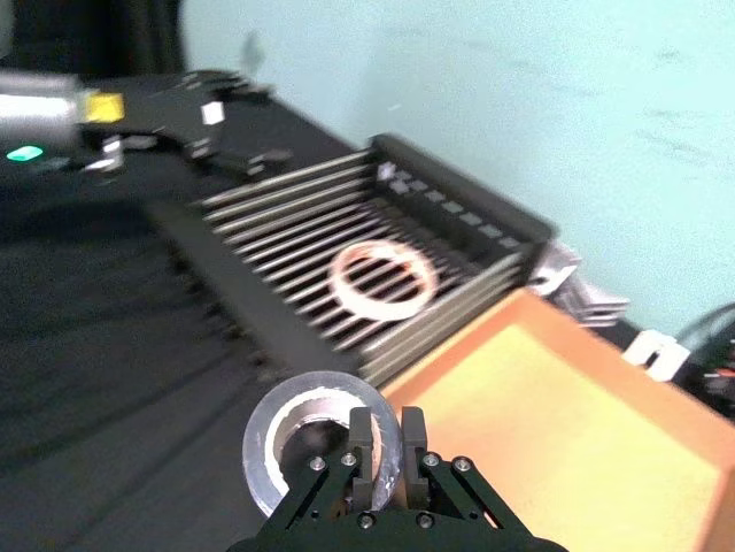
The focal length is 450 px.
Report the depth value at the spot at (395, 154). 46.0 cm
Give me the range from the camera to the spot at (229, 423). 30.8 cm
How far is it from the spot at (226, 411) over to the spot at (395, 154)? 29.2 cm
For the spot at (457, 370) and the spot at (343, 206), which is farther from the camera? the spot at (343, 206)
What depth would a depth sensor at the camera report for the spot at (226, 411)? 31.4 cm
How far is it from the spot at (457, 370) over to the spot at (229, 423)? 17.9 cm
